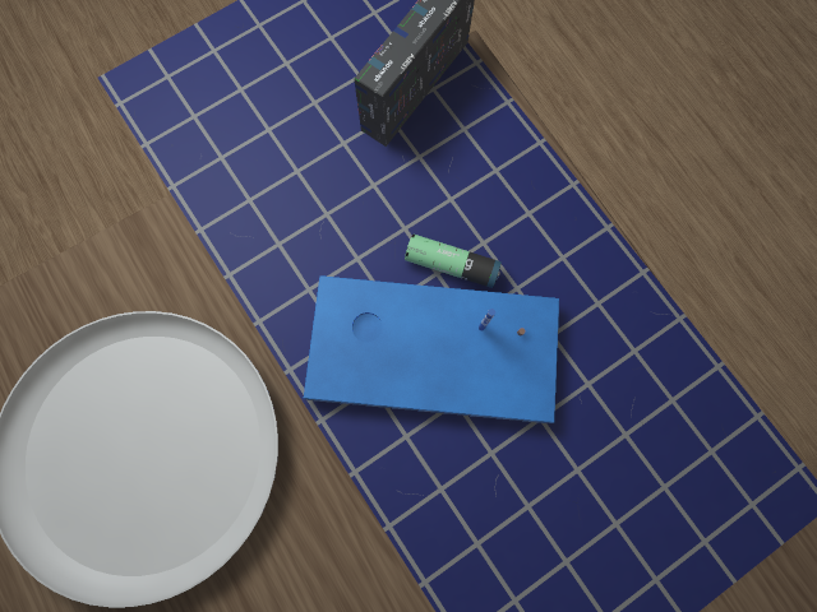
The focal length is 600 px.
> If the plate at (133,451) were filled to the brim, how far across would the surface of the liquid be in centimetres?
19.5 cm
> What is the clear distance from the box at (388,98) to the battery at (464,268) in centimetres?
8.1 cm
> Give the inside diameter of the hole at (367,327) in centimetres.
2.2 cm
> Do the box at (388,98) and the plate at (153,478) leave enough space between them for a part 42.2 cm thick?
no
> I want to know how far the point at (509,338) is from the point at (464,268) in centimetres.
6.1 cm
